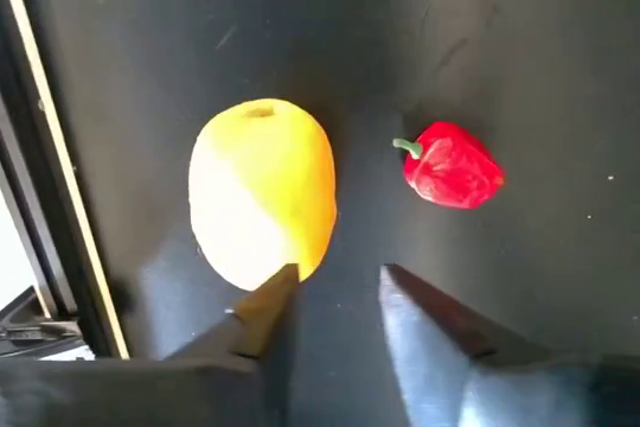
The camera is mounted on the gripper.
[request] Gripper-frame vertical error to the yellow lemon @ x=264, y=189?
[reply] 0.024 meters up
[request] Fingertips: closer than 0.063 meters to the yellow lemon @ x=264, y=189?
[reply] yes
